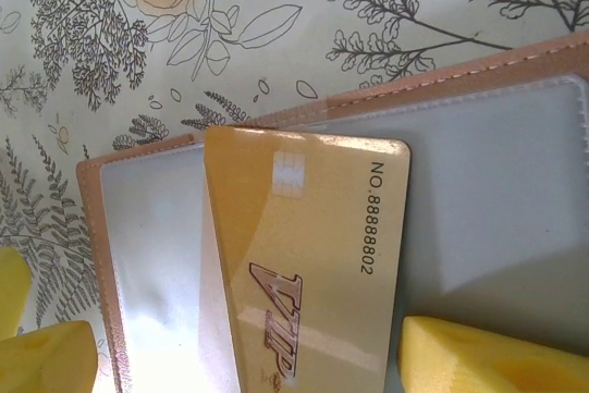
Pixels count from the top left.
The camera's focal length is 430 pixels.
**To put a marker next to the tan credit card near (309, 206) on the side farthest from the wallet, should it go on the right or left of the tan credit card near (309, 206) in the photo?**
left

**From the wrist camera's view, if the gripper slides left, is it moving away from or toward the wallet?**
away from

